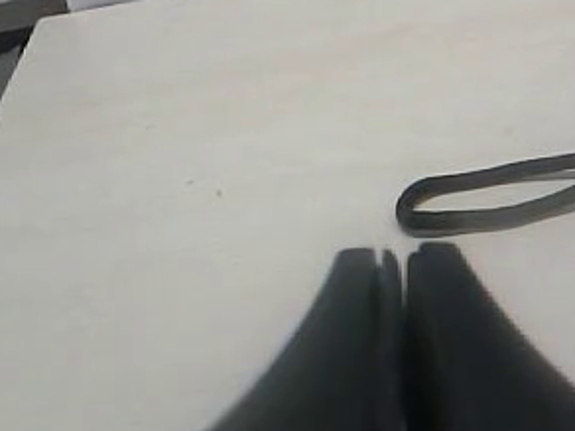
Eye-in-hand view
Please tell me the depth of the spot at pixel (255, 363) as seen from the camera. No need to be exact. Don't use digits.
Three hundred ninety-two millimetres
Please tell me the depth of the spot at pixel (125, 67) as seen from the camera. No need to be exact. Don't use digits.
Six hundred nine millimetres
Please tell me the depth of the spot at pixel (542, 56) as seen from the camera. No need to be exact. Don't use digits.
Five hundred sixteen millimetres
Please tell me the depth of the spot at pixel (357, 185) as seen from the camera. No need to be exact. Don't use digits.
Four hundred sixty-four millimetres
Please tell me the depth of the spot at pixel (215, 199) as seen from the camera. No need to be exact. Don't use digits.
Four hundred eighty-one millimetres
Please tell me the depth of the spot at pixel (54, 97) as seen from the camera. No need to be exact. Don't use digits.
Five hundred ninety-nine millimetres
Could you estimate how far the spot at pixel (205, 119) is from the camera? No need to be exact. Don't use digits.
Five hundred forty-one millimetres
how far the spot at pixel (255, 363) from the spot at pixel (205, 119)
No need to be exact. Don't use digits.
One hundred eighty-nine millimetres
